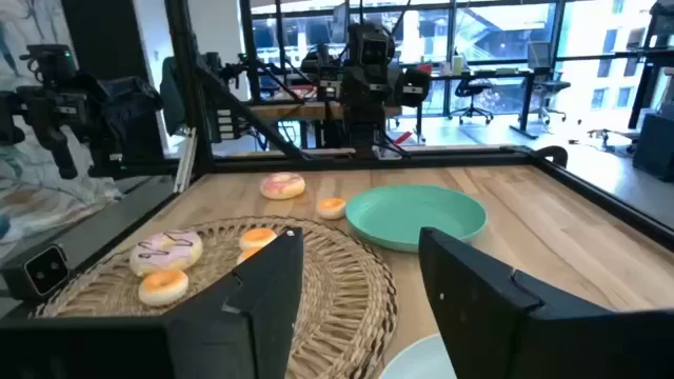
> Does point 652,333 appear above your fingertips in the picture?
No
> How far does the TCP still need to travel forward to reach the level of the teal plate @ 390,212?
398 mm
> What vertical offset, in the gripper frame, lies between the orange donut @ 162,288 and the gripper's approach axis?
Down by 163 mm
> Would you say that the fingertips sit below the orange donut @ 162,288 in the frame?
No
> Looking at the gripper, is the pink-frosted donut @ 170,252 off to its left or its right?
Left
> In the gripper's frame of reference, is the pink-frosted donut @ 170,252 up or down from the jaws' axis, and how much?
Down by 153 mm
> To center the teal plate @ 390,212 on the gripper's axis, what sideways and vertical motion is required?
Right by 75 mm and down by 171 mm
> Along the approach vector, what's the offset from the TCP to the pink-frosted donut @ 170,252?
247 mm
